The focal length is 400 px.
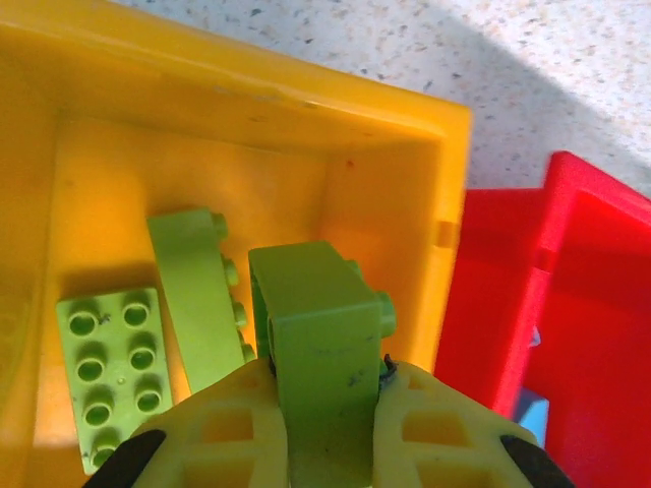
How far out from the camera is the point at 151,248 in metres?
0.146

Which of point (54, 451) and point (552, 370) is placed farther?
point (552, 370)

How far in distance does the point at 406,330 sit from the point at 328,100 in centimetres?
6.4

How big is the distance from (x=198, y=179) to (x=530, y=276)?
0.120 meters

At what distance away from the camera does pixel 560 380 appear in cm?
21.3

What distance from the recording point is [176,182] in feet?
0.484

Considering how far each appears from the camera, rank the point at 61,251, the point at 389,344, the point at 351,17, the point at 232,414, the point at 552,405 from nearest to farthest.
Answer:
the point at 232,414, the point at 389,344, the point at 61,251, the point at 351,17, the point at 552,405

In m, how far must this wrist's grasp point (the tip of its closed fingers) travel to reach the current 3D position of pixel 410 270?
0.039

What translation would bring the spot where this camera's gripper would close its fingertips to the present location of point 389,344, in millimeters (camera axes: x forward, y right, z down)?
(21, 17, -5)

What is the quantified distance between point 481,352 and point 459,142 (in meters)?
0.071

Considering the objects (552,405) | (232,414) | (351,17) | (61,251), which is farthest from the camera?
(552,405)

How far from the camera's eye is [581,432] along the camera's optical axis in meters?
0.197

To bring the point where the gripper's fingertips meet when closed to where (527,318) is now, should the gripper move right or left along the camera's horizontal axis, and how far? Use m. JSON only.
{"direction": "right", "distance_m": 0.062}

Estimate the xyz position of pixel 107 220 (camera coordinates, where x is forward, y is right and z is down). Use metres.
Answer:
(0.140, -0.077, -0.008)

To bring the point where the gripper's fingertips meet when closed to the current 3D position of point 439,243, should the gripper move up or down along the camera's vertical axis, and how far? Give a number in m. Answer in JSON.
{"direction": "up", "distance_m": 0.034}

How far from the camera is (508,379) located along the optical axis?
122mm

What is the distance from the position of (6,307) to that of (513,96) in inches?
9.37

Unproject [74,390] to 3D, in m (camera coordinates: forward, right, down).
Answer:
(0.133, -0.085, 0.050)

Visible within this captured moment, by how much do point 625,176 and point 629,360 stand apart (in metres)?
0.135

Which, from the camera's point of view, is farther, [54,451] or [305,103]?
[54,451]

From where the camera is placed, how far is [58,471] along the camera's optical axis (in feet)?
0.467

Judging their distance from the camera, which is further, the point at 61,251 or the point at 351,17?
the point at 351,17

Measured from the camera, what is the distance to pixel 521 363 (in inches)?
4.87

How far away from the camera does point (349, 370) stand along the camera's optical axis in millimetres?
71

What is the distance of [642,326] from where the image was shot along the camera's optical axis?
0.186 meters

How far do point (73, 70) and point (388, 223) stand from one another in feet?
0.287

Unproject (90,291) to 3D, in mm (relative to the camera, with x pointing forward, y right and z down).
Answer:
(140, -84, 17)
